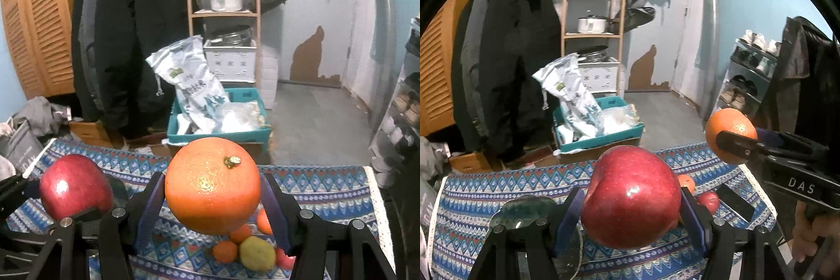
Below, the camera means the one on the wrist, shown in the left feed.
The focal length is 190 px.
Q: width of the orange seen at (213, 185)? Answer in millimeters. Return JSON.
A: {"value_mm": 56}
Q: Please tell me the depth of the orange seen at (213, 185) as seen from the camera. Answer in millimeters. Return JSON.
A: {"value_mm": 94}
